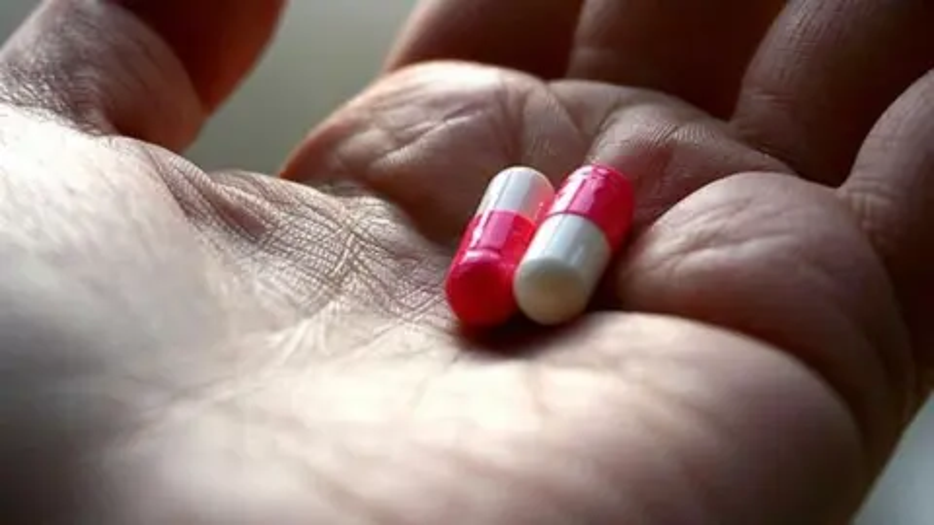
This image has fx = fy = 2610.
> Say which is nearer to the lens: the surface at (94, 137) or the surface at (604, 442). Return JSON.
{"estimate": "surface at (604, 442)"}
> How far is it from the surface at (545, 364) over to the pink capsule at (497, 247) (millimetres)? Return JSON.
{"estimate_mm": 17}
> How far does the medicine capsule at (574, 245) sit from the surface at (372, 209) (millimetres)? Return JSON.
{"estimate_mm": 34}
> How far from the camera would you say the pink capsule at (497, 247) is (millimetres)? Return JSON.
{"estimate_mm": 267}
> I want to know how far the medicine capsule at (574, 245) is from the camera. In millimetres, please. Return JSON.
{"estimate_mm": 264}
